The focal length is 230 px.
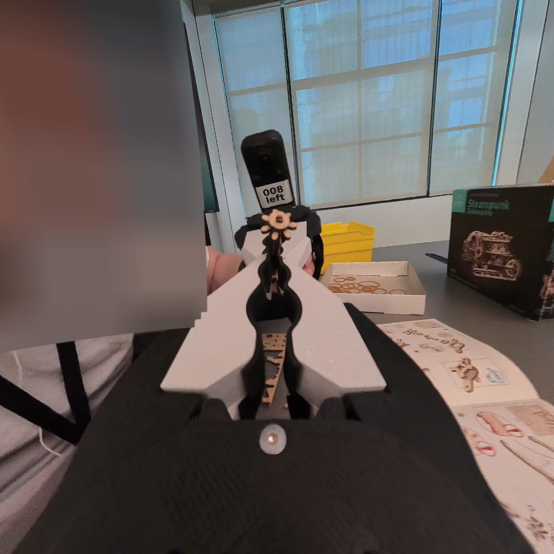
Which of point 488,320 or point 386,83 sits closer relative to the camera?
point 488,320

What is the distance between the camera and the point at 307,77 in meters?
2.54

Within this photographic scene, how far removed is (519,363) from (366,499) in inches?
12.62

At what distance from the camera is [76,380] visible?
267 millimetres

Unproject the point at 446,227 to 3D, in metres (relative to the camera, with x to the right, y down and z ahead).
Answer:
(2.076, -0.609, 2.842)

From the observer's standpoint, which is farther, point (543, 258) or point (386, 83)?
point (386, 83)

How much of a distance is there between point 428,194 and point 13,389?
3.50 meters

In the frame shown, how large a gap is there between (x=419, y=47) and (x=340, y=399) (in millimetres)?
3660

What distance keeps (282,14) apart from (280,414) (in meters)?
3.56

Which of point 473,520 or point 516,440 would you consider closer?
point 473,520

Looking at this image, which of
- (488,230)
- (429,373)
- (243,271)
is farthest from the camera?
(488,230)

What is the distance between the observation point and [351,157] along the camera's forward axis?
9.044 feet

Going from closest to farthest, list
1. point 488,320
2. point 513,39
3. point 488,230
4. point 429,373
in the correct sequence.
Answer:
point 429,373 < point 488,320 < point 488,230 < point 513,39

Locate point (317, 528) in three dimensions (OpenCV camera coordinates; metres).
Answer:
(0.007, 0.042, 0.039)

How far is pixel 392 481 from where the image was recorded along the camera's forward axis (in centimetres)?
4.4

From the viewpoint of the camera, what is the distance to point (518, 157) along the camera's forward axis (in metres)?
2.59

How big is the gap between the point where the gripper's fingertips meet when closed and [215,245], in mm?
2889

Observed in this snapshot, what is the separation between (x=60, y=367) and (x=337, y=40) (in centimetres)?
347.2

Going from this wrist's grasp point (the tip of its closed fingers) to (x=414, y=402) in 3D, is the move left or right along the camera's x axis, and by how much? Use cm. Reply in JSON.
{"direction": "right", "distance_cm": 3.7}

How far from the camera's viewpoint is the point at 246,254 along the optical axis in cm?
20.4

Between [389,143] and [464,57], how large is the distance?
1.01 m

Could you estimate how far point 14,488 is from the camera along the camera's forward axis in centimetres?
23.4

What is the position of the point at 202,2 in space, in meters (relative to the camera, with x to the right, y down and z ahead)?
(-0.737, -2.702, 2.288)

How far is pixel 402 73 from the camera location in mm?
2476

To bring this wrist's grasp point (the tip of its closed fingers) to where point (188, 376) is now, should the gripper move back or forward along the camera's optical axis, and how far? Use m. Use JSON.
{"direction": "back", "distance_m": 0.086}

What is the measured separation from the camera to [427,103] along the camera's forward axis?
8.342 feet

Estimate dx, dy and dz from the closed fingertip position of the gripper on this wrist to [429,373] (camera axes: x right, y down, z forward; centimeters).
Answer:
(15.4, 10.9, 7.8)
